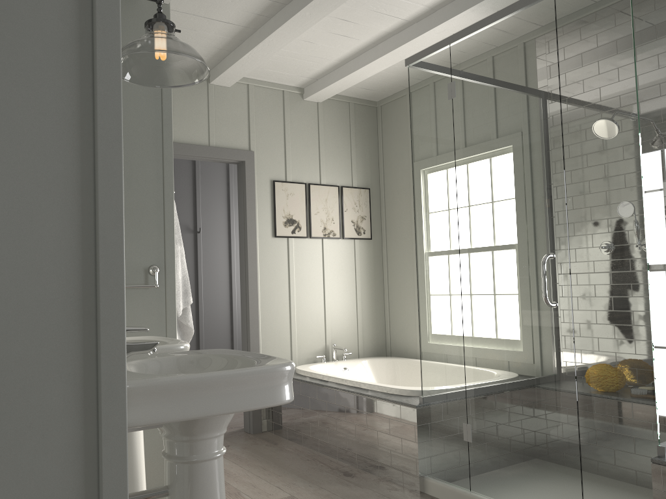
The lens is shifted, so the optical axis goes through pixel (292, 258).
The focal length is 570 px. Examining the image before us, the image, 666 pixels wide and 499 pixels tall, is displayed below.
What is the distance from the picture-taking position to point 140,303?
118 inches

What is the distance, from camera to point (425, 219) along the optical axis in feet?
10.1

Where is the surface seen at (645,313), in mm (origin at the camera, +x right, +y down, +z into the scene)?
(1295, 202, 2110)

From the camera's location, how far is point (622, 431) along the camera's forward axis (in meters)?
2.18

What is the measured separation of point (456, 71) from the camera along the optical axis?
2.89 meters

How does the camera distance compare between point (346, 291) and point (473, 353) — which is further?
point (346, 291)

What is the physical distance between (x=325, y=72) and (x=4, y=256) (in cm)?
379

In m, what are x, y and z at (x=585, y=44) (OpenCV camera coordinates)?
(1.17, -0.86, 2.31)

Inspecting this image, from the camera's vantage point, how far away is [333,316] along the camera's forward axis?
4865 millimetres

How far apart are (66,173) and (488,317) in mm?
2135

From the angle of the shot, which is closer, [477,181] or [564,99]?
[564,99]

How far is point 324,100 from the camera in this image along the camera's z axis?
4.86 m

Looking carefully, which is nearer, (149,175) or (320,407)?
(149,175)

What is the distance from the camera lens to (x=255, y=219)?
14.8 ft

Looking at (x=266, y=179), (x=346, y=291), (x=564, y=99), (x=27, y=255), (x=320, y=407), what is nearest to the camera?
(x=27, y=255)

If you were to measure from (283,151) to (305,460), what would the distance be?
2.41 m

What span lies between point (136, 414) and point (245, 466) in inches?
95.7

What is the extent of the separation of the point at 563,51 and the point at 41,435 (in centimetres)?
239

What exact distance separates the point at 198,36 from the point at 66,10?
279 centimetres

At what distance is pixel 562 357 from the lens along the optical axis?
2.39m

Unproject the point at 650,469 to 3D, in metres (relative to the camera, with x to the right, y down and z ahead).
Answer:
(1.30, 0.77, 2.10)

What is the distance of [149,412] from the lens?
137cm

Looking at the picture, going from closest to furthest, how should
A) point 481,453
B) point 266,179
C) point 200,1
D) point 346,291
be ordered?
point 481,453 < point 200,1 < point 266,179 < point 346,291
